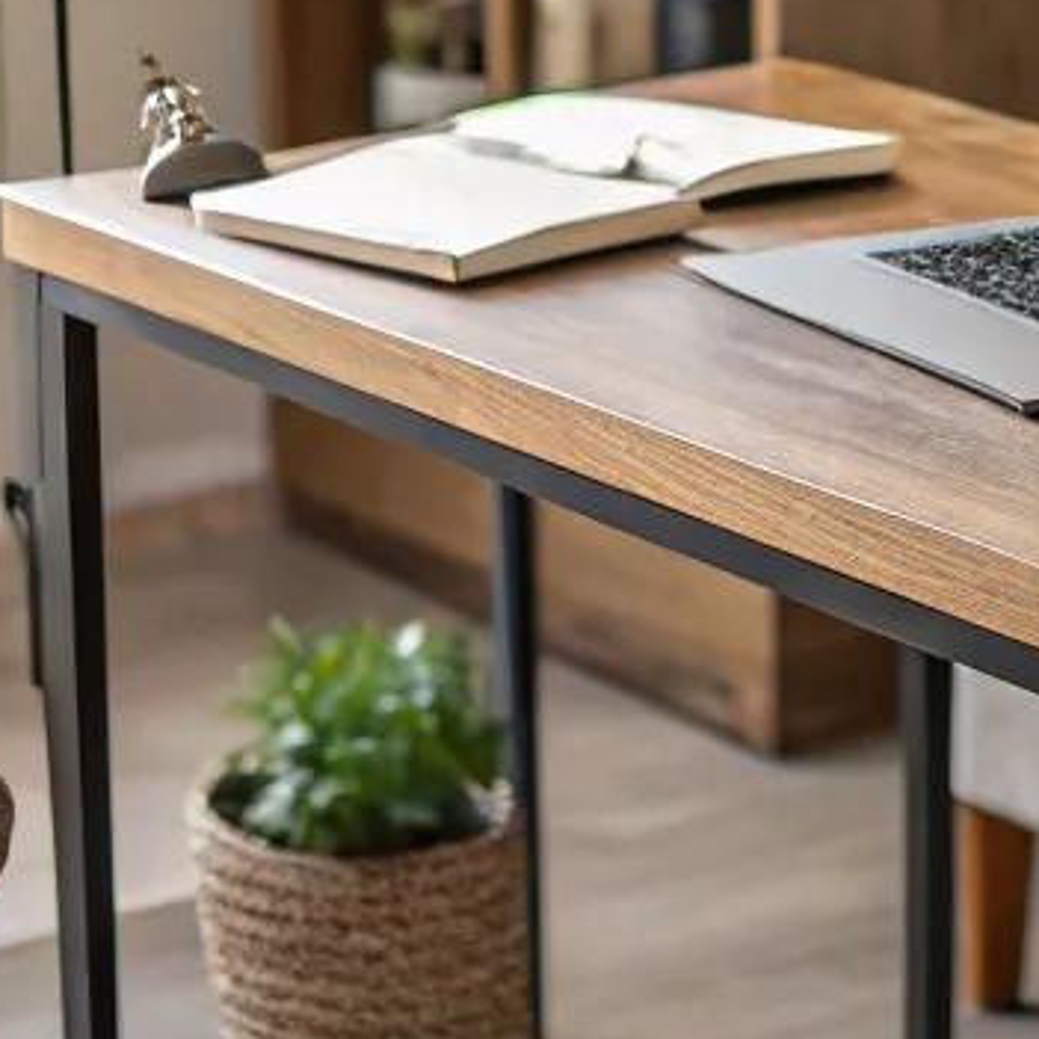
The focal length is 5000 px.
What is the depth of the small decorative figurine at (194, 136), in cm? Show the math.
Edge pixels: (154, 55), (154, 203)
Physical span ~ 8.5 cm
Span in pixels = 203 - 55 = 148 px
Distance = focal length * physical span / span in pixels = 5000 * 8.5 / 148 = 287.2 cm
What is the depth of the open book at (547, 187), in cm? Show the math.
Edge pixels: (195, 213), (899, 151)
Physical span ~ 39.8 cm
Span in pixels = sqrt((899 - 195)**2 + (213 - 151)**2) = 707 px
Distance = focal length * physical span / span in pixels = 5000 * 39.8 / 707 = 281.5 cm
